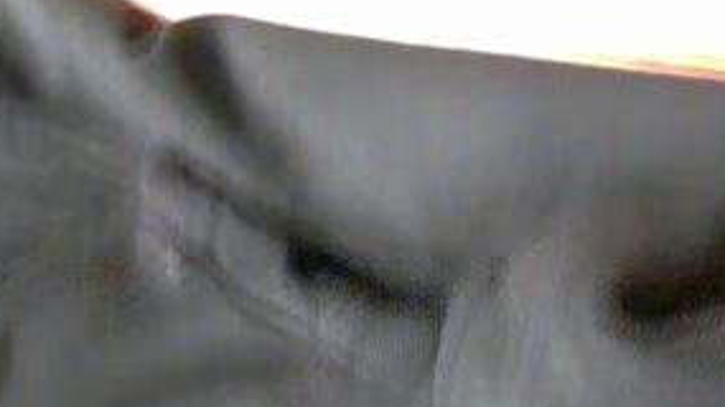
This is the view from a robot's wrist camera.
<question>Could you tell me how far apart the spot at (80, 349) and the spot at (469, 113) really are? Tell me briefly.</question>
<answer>Close to 113 millimetres.</answer>
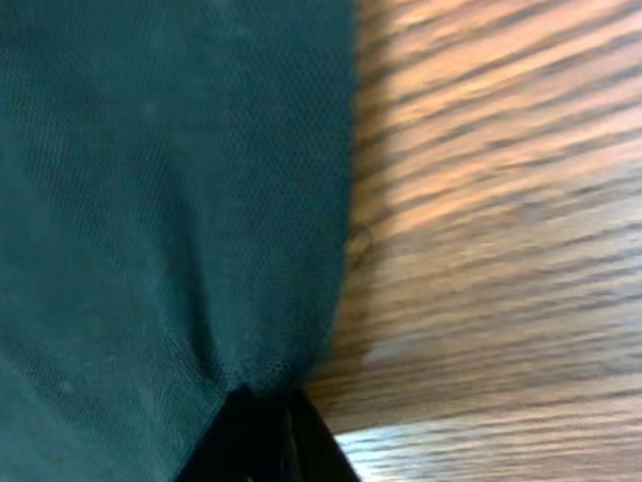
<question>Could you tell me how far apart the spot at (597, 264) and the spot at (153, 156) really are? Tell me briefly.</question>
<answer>Close to 66 millimetres.</answer>
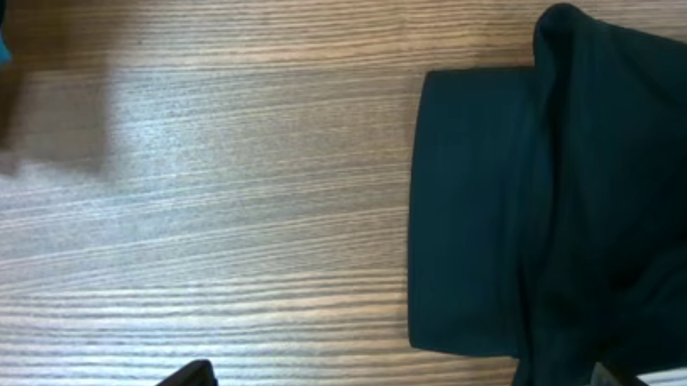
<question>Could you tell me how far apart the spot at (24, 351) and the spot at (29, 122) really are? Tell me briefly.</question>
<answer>Close to 133 millimetres.</answer>
